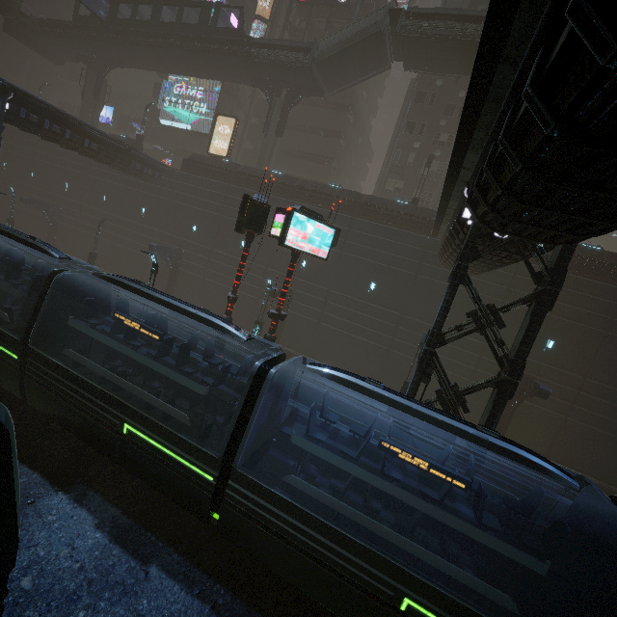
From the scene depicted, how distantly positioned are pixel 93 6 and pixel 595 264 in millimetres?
49615

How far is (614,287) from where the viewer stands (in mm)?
19125

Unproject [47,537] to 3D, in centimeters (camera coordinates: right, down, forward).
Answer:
(-668, 587, 791)

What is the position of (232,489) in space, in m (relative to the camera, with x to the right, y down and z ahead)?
(-1.95, 4.65, 7.93)

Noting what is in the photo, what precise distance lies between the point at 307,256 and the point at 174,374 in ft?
61.2

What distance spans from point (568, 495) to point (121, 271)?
1571 inches

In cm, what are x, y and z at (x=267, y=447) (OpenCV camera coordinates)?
(-136, 463, 1026)

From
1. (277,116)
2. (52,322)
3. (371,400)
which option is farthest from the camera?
(277,116)

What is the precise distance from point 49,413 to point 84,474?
2.42 meters

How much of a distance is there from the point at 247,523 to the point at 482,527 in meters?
5.53

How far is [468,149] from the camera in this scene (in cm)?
902

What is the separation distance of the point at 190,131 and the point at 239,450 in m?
45.3

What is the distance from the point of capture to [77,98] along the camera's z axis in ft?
178

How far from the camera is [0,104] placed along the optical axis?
18531 millimetres

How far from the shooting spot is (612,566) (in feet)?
19.5

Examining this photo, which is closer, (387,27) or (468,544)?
(468,544)

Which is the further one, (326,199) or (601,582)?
(326,199)

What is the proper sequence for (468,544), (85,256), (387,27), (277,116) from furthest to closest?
(85,256) > (277,116) > (387,27) > (468,544)

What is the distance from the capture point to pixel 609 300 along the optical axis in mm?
19391

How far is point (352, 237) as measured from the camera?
24.3 meters

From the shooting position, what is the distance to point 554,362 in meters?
20.5

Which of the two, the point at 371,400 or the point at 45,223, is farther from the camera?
the point at 45,223

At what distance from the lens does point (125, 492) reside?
9820 millimetres
